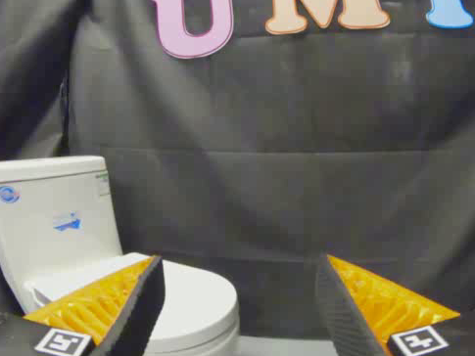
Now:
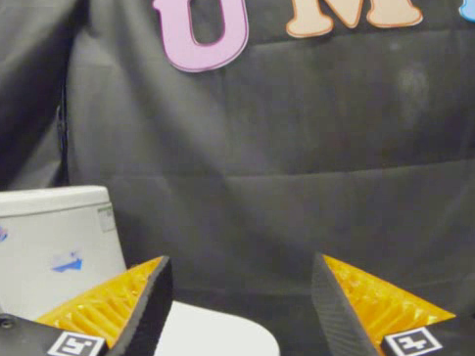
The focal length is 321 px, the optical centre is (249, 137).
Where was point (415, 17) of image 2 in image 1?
[383, 20]
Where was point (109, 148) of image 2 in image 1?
[106, 123]
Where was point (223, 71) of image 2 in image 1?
[210, 60]
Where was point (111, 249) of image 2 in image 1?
[105, 212]
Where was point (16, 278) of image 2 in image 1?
[23, 235]
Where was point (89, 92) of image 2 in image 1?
[90, 72]
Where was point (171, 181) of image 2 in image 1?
[160, 154]
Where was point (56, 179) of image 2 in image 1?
[58, 149]
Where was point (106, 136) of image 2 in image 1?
[104, 113]
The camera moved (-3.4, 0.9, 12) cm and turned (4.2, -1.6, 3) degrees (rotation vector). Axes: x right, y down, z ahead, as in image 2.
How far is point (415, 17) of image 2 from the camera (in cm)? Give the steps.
Same point in image 1: (383, 20)
Lens distortion: too large to triangulate
Estimated depth ≈ 64.3 cm
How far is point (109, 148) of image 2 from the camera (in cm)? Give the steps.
Same point in image 1: (106, 123)
Lens distortion: too large to triangulate
Estimated depth ≈ 86.3 cm
